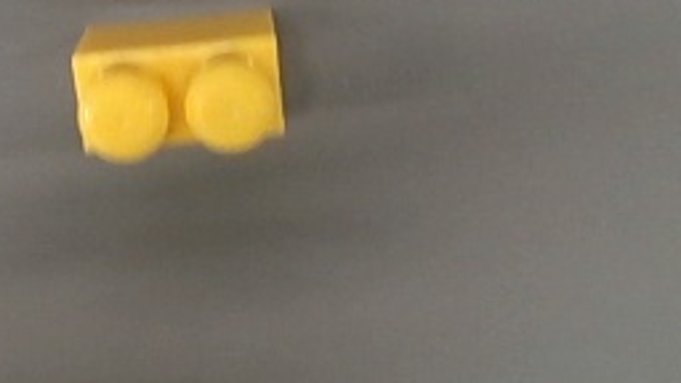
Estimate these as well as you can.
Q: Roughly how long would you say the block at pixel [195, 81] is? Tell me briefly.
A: About 6.0 centimetres, I think.
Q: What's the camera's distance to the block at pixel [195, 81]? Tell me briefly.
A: 30.5 centimetres, roughly.
